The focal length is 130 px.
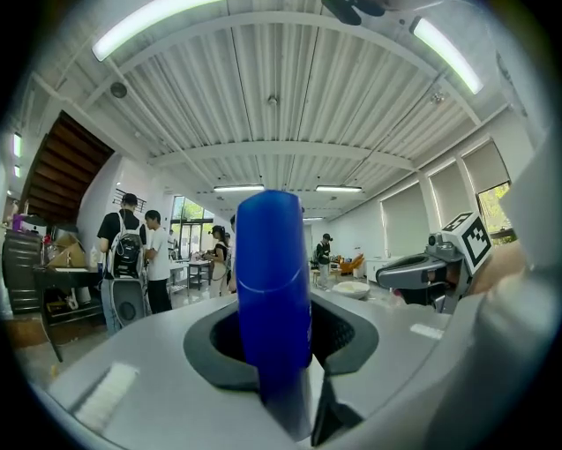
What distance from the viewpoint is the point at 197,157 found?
1.91 m

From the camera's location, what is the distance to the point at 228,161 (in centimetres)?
239.2

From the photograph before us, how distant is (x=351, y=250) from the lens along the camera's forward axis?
17.069 ft

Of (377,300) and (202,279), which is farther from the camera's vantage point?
(202,279)

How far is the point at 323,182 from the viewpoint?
3.37m

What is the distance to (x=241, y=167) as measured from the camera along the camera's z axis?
8.652 ft

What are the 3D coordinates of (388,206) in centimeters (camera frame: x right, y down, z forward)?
(329.6, -55.4, 341.4)

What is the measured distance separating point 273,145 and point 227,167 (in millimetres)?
1217

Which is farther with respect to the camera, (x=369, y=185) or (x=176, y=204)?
(x=176, y=204)

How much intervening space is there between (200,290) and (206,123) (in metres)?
3.85

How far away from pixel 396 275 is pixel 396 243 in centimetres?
433.3

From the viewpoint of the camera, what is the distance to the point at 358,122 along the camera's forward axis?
149.0 centimetres

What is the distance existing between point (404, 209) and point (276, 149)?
11.851 ft

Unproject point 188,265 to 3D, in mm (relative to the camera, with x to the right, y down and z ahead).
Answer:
(-2319, 1008, 2884)

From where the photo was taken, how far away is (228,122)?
151.5 cm

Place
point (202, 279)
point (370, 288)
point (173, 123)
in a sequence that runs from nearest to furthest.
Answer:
1. point (173, 123)
2. point (370, 288)
3. point (202, 279)

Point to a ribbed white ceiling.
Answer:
(281, 97)

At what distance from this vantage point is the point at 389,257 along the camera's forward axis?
128.13 inches
